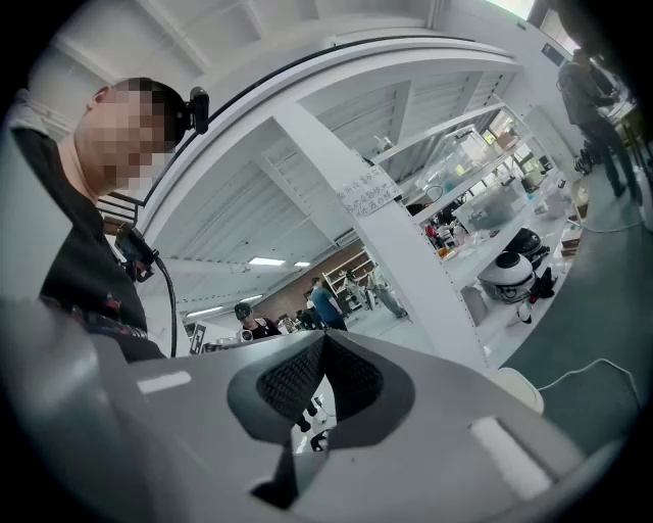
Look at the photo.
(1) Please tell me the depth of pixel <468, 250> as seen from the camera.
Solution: approx. 86.4cm
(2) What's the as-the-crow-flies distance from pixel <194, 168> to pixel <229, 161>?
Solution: approx. 38.3cm
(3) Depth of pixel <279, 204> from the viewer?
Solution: approx. 236.4cm
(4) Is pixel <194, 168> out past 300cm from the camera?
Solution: no
